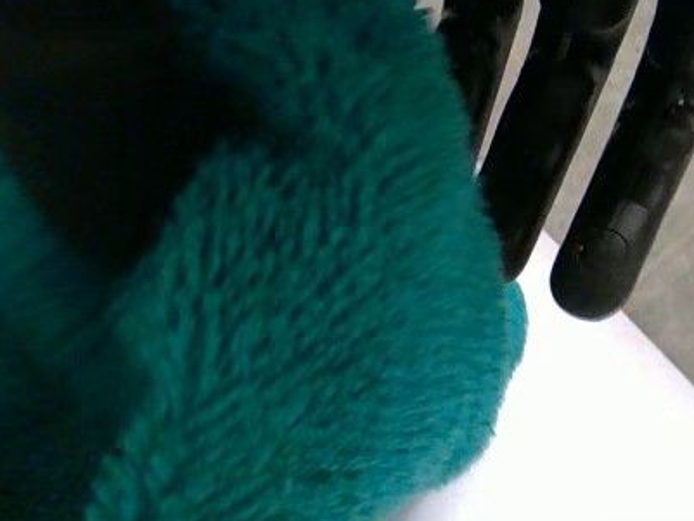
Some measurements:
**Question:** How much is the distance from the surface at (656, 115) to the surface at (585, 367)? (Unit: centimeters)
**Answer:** 28.3

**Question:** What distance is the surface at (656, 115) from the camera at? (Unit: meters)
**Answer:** 0.115

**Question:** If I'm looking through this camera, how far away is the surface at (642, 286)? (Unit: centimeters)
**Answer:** 62.0

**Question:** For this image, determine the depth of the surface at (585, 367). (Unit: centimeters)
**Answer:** 37.3

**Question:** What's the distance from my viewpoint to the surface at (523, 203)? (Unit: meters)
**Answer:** 0.128

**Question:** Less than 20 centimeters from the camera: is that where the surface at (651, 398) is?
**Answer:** No

